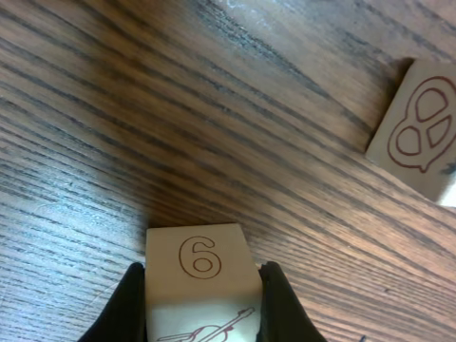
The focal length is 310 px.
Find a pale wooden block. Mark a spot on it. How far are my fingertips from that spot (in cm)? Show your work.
Where the fingertips would meet: at (195, 281), depth ≈ 9.5 cm
Pale wooden block: at (202, 279), depth ≈ 7.8 cm
Forward = object depth - fingertip depth = 7.8 - 9.5 = -1.7 cm
Right of the fingertips ≈ 0.2 cm
Down from the fingertips ≈ -0.6 cm
Distance = sqrt(forward^2 + right^2 + down^2) = sqrt((-1.7)^2 + 0.2^2 + (-0.6)^2) = 1.8 cm
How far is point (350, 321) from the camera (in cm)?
13.5
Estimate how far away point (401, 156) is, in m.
0.082
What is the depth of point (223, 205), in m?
0.099
